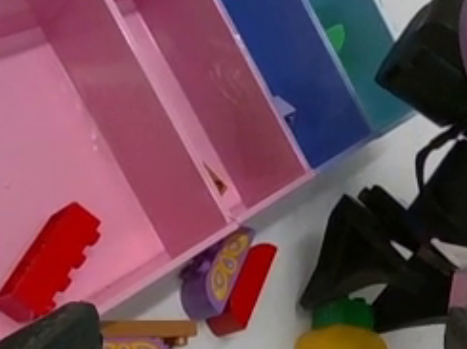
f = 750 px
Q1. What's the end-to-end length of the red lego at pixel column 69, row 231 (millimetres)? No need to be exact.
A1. 68

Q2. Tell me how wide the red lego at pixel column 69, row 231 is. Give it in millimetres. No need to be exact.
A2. 26

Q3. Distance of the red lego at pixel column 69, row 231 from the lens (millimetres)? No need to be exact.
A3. 404

